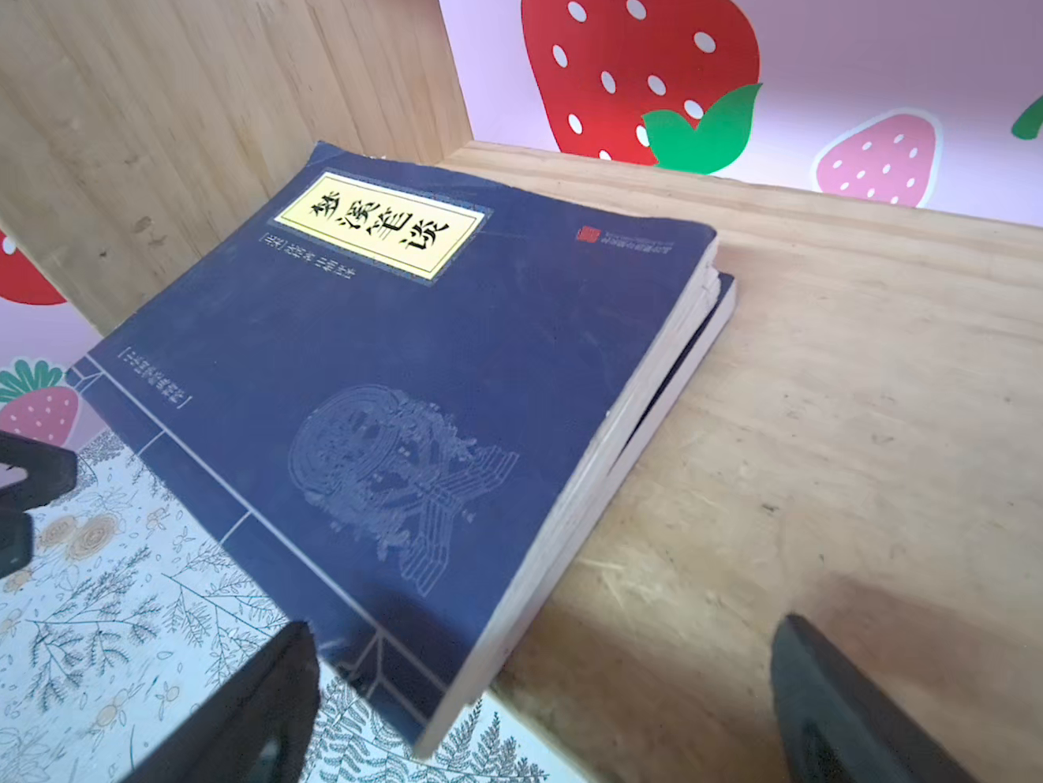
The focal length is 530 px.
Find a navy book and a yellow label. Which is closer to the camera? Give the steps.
Navy book: pixel (381, 389), depth ≈ 14.6 cm
Yellow label: pixel (407, 231), depth ≈ 19.0 cm
Comparison: 14.6 < 19.0
Answer: navy book
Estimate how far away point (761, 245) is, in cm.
19.4
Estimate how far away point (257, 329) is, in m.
0.174
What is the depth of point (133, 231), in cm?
19.5
